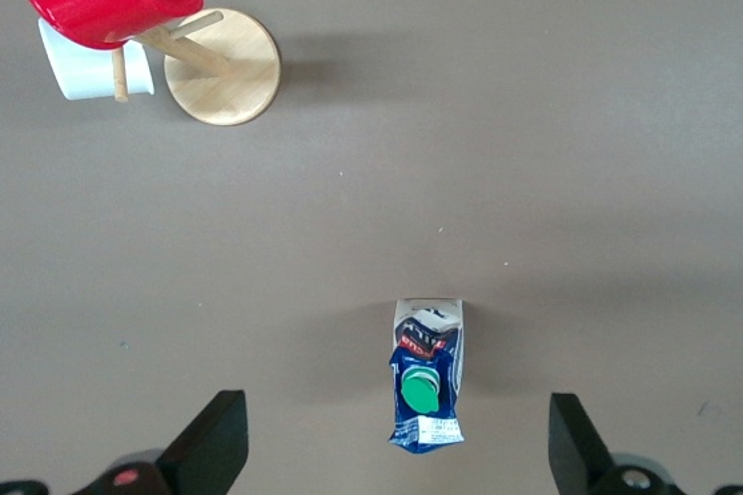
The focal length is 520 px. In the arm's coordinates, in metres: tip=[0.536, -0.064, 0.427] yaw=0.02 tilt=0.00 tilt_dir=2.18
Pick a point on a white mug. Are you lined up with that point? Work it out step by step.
White mug: pixel (87, 69)
Going straight down, the gripper lands at: (422, 251)
Gap right in the picture ≈ -0.257 m
Gap up in the picture ≈ 0.172 m
Picture right, in the arm's axes = (cos(yaw), sin(yaw)) = (cos(0.02), sin(0.02)) = (1.000, 0.020)
Picture up, in the arm's axes = (-sin(yaw), cos(yaw)) = (-0.020, 1.000)
Move = gap right × picture right + gap up × picture up = -0.257 × (1.000, 0.020) + 0.172 × (-0.020, 1.000) = (-0.260, 0.167) m
Goal = tip + move = (0.536, -0.064) + (-0.260, 0.167) = (0.276, 0.103) m
Length of the move = √((-0.260)² + 0.167²) = 0.309 m
Lined up (within 0.02 m)? 0.309 ≥ 0.02, so no
